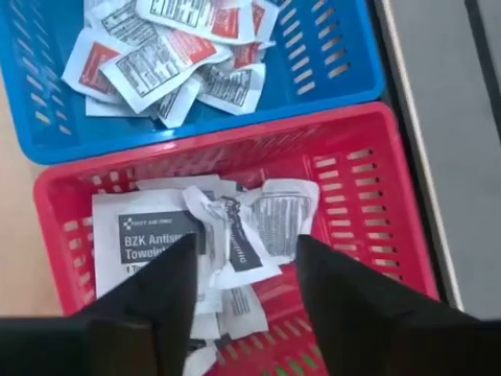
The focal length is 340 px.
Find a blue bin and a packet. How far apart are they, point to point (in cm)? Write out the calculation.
Blue bin: pixel (325, 76), depth: about 17.8 cm
Packet: pixel (216, 20), depth: about 17.5 cm
Gap across the image: about 6.4 cm
Depth gap = 17.8 - 17.5 = 0.3 cm
Distance = sqrt(gap across the image^2 + depth gap^2) = sqrt(6.4^2 + 0.3^2) = 6.4 cm
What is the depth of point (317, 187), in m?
0.197
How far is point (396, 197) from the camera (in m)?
0.158
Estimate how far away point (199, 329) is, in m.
0.153
